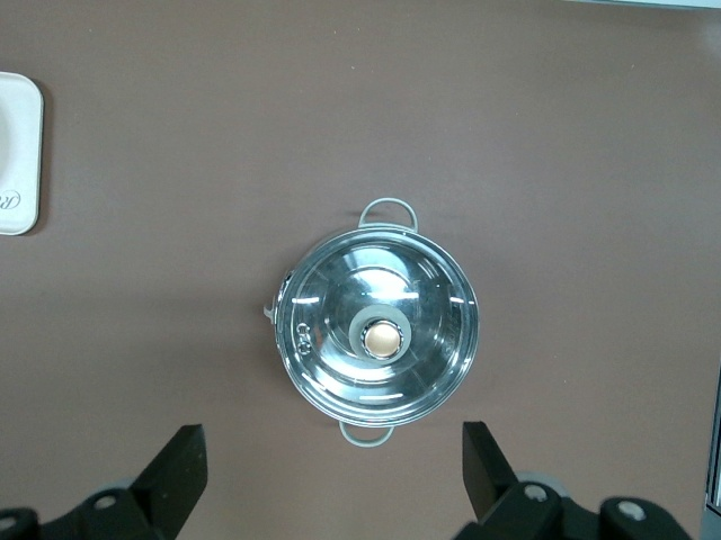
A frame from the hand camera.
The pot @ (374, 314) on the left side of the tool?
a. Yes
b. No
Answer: b.
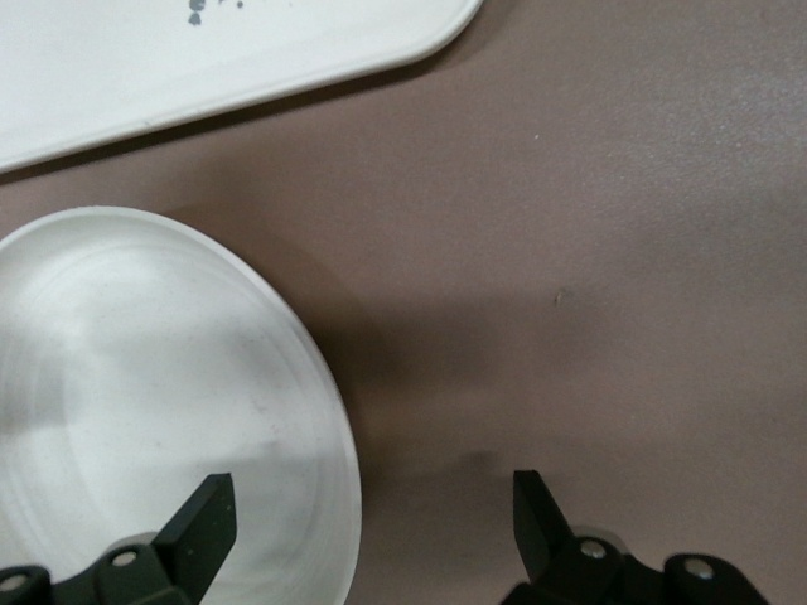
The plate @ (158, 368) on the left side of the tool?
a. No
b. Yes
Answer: b.
